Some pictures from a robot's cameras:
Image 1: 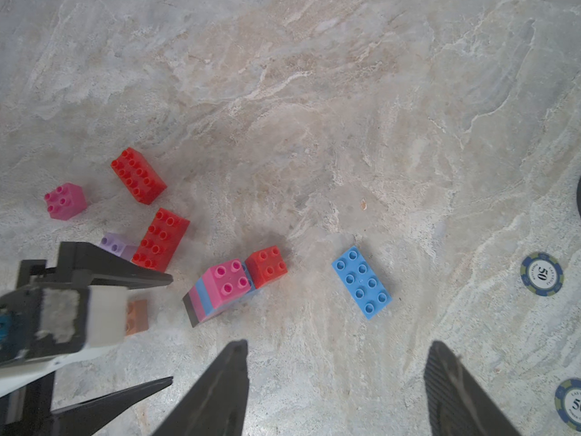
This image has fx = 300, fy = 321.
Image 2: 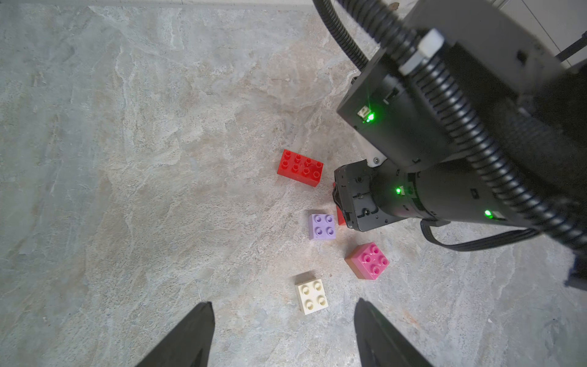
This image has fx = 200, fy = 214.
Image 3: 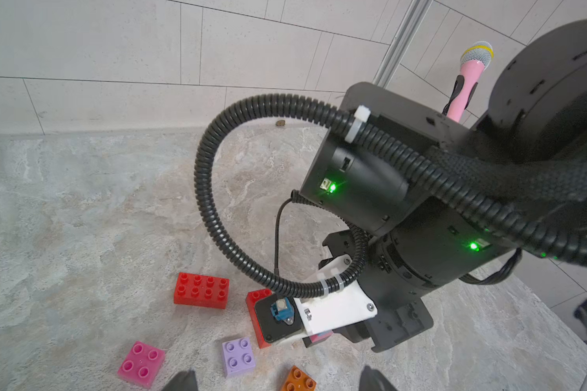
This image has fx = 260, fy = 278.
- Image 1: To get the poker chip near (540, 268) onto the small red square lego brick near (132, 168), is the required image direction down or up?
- up
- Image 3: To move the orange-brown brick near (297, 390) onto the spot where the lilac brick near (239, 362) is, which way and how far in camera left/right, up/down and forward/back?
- 61 mm to the left, 28 mm up and 1 mm back
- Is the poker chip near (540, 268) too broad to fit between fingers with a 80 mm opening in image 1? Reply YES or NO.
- NO
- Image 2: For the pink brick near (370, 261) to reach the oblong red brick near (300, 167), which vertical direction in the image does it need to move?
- up
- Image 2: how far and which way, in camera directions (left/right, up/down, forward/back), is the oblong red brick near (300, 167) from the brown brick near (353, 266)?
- 69 mm to the left, 125 mm up and 21 mm forward
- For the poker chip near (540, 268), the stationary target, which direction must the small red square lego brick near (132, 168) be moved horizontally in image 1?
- right
